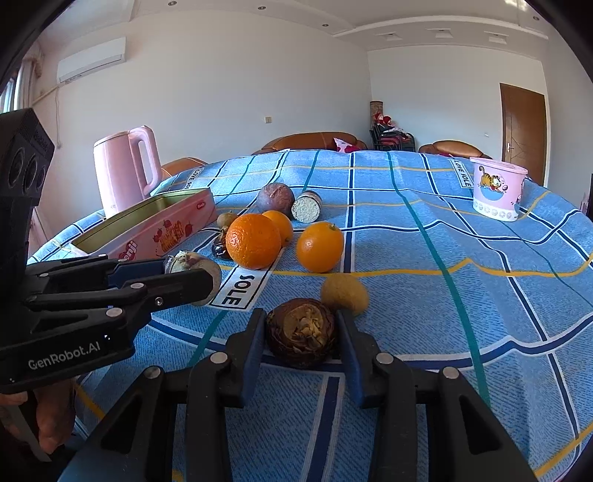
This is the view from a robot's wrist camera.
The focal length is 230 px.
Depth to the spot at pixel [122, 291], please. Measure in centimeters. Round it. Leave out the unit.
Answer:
8
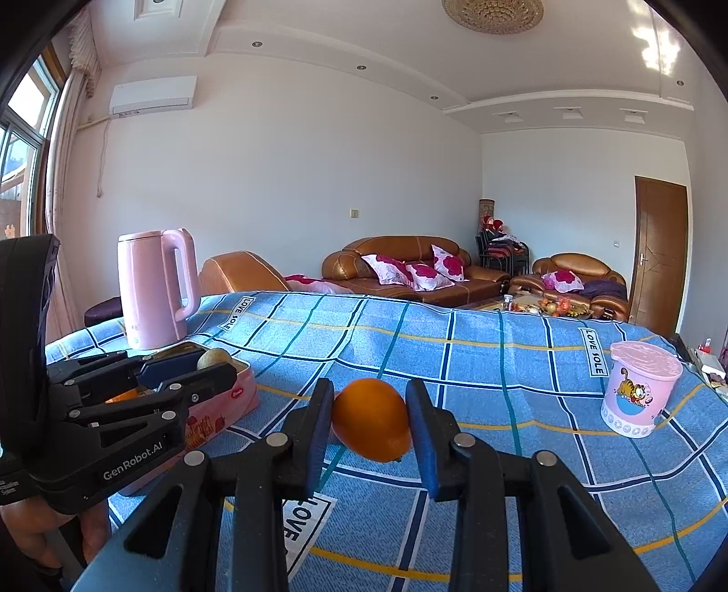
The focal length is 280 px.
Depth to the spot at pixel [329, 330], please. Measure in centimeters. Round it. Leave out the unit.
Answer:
44
